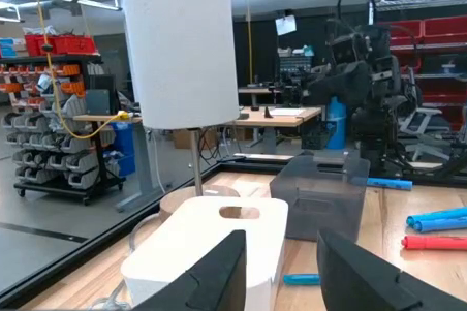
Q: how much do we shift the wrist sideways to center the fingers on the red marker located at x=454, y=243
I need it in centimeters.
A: 26.2 to the right
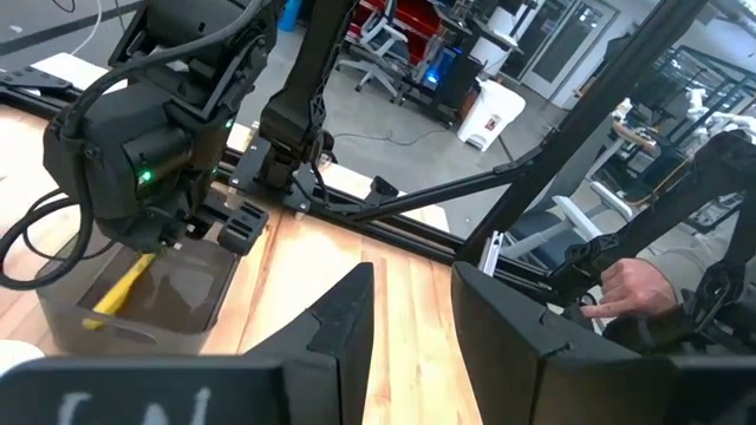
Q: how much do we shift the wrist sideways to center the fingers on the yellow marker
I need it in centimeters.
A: 27.3 to the left
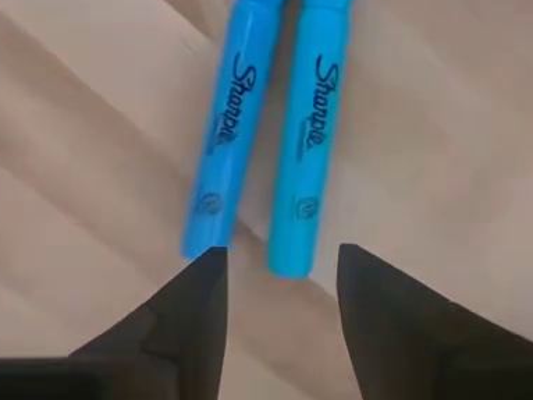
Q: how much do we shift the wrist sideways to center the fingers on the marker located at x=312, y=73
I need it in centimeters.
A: 1.2 to the right
